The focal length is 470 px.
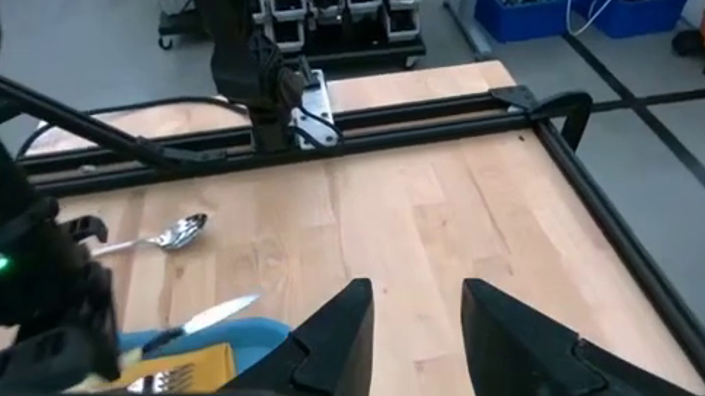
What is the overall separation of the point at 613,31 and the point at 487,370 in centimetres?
287.0

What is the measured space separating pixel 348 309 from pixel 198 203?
553 millimetres

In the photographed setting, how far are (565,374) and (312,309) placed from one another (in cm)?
44.2

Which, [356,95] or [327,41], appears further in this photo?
[327,41]

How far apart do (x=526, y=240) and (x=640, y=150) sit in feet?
5.403

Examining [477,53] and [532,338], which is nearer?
[532,338]

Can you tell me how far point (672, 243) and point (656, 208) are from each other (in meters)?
0.159

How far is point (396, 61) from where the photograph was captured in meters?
2.295

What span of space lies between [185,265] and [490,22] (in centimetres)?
241.2

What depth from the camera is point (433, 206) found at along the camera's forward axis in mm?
579

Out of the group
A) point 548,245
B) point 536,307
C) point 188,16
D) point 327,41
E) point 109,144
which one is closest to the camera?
point 536,307

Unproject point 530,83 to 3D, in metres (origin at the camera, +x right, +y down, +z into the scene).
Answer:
(0.845, -0.540, 2.210)

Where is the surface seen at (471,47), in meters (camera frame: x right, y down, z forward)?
(0.610, -0.772, 2.417)

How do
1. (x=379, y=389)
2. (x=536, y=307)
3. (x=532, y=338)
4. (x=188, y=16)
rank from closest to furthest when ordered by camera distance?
(x=532, y=338)
(x=379, y=389)
(x=536, y=307)
(x=188, y=16)

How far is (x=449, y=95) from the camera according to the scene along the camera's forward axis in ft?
2.362

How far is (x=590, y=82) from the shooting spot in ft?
7.215

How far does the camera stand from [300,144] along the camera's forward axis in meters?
0.642

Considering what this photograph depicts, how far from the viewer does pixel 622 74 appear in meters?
2.236

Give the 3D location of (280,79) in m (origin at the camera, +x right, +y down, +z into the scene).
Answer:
(-0.085, -0.140, 0.566)

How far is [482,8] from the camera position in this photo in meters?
2.549

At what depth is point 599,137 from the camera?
192.0 centimetres

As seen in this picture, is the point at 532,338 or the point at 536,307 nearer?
the point at 532,338

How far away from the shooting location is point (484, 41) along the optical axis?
243.8cm
